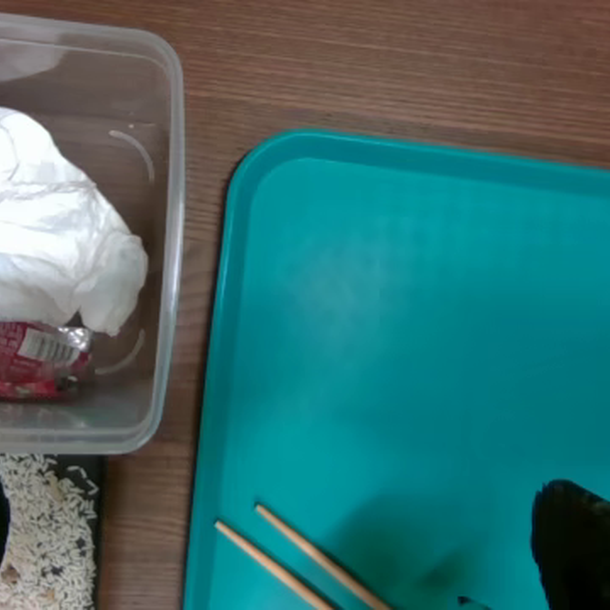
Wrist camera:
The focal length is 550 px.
Which way in the onboard image, up or down, gets the tool pointing at the thin wooden chopstick at (283, 527)?
down
Depth reading at the red wrapper at (9, 358), in cm?
30.8 centimeters
Please estimate how far the thin wooden chopstick at (283, 527) lies ahead of the gripper tips along its pointing axis. Answer in cm.
17.7 centimeters
Give the lateral move that would center the gripper on the red wrapper at (9, 358). Answer in cm.
14.8 centimeters to the left
